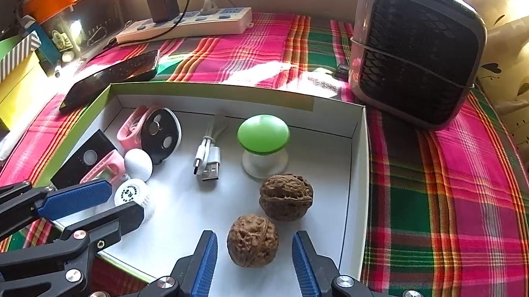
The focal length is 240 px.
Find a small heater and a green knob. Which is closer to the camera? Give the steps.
Small heater: at (418, 41), depth: about 12.2 cm
Green knob: at (261, 134), depth: about 14.4 cm
Comparison: 12.2 < 14.4
Closer: small heater
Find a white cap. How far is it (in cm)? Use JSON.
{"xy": [134, 189], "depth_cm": 14.4}
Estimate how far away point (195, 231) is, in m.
0.146
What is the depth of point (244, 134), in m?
0.146
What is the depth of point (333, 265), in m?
0.087
